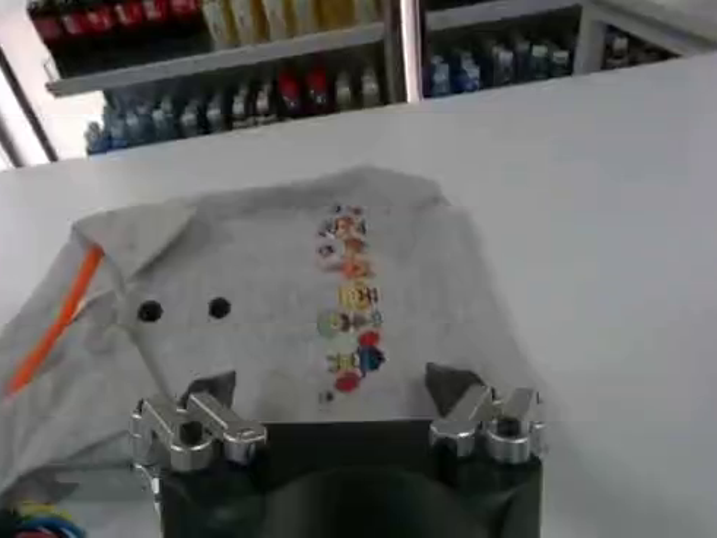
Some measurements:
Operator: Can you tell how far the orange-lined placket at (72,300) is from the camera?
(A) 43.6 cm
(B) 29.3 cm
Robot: (B)
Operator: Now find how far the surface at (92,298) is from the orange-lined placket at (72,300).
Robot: 1.8 cm
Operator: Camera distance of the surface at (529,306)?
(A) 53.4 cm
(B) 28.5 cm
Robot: (B)
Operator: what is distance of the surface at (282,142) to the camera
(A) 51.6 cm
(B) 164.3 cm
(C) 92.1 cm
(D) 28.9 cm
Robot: (A)
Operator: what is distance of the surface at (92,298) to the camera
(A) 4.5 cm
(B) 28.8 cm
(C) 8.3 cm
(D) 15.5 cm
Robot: (B)
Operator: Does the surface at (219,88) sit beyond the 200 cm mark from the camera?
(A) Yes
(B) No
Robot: (B)
